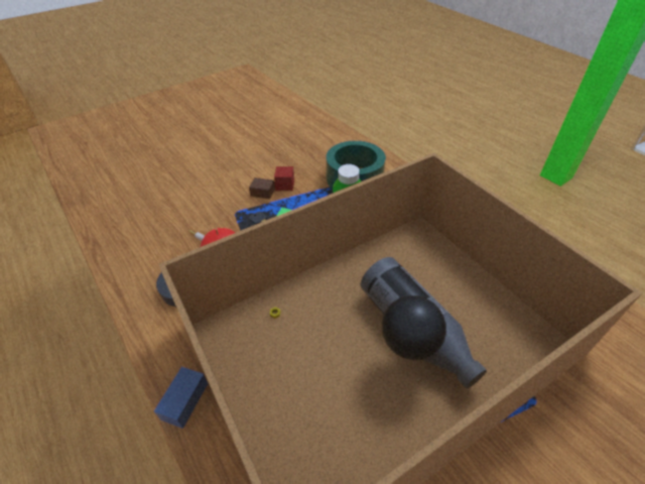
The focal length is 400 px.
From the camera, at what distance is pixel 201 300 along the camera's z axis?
0.499 meters

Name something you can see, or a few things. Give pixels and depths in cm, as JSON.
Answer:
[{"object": "block", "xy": [284, 178], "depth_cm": 69.5}, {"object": "ball", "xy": [413, 328], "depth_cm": 38.5}]

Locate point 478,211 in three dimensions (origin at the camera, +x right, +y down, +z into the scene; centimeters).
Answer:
(21.1, -4.2, 53.8)

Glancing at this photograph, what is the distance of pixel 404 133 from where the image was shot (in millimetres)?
2005

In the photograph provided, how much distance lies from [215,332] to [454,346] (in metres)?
0.291

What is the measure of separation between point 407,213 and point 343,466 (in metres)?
0.372

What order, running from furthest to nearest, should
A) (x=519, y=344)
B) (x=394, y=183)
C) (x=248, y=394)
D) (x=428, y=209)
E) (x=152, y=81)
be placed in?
(x=152, y=81) → (x=428, y=209) → (x=394, y=183) → (x=519, y=344) → (x=248, y=394)

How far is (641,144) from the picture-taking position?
1865 mm

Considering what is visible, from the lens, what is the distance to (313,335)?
50.3 centimetres

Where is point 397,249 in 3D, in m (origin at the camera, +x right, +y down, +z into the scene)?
(0.114, 0.011, 0.604)

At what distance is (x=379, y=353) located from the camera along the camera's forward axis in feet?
1.585

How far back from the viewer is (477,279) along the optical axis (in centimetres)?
55.9

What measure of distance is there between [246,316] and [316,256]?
0.129 meters

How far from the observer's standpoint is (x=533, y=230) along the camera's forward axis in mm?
472

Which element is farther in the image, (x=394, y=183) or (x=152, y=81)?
(x=152, y=81)

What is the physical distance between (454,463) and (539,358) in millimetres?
169

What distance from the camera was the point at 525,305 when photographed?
52.8 cm
